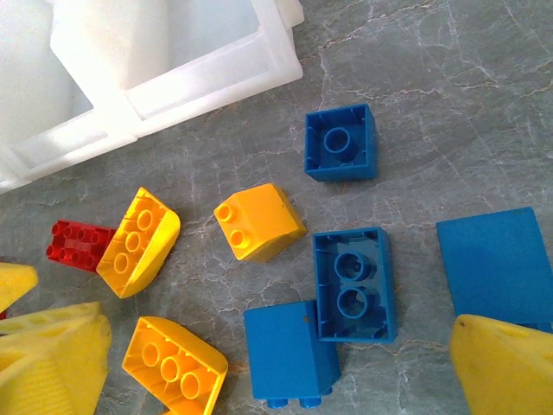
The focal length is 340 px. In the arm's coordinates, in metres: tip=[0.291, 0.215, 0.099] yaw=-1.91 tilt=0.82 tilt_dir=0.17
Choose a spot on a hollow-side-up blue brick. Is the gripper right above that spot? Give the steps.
Hollow-side-up blue brick: pixel (354, 284)
Spot straight below the gripper: (347, 315)
Error right in the picture ≈ 0.001 m
Error up in the picture ≈ 0.013 m
Picture right, in the arm's axes = (cos(yaw), sin(yaw)) = (cos(-1.91), sin(-1.91)) = (-0.333, -0.943)
Picture up, in the arm's axes = (-sin(yaw), cos(yaw)) = (0.943, -0.333)
Move = error right · picture right + error up · picture up = 0.001 · (-0.333, -0.943) + 0.013 · (0.943, -0.333) = (0.012, -0.005) m
Target = tip + move = (0.291, 0.215) + (0.012, -0.005) = (0.303, 0.210) m
Length of the move = √(0.012² + (-0.005)²) = 0.013 m
Lined up (within 0.02 m)? 0.013 < 0.02, so yes
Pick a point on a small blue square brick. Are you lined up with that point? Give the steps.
Small blue square brick: pixel (340, 143)
Spot straight below the gripper: (347, 315)
Error right in the picture ≈ 0.000 m
Error up in the picture ≈ 0.083 m
Picture right, in the arm's axes = (cos(yaw), sin(yaw)) = (cos(-1.91), sin(-1.91)) = (-0.333, -0.943)
Picture up, in the arm's axes = (-sin(yaw), cos(yaw)) = (0.943, -0.333)
Move = error right · picture right + error up · picture up = 0.000 · (-0.333, -0.943) + 0.083 · (0.943, -0.333) = (0.078, -0.028) m
Target = tip + move = (0.291, 0.215) + (0.078, -0.028) = (0.369, 0.187) m
Length of the move = √(0.078² + (-0.028)²) = 0.083 m
Lined up (within 0.02 m)? 0.083 ≥ 0.02, so no
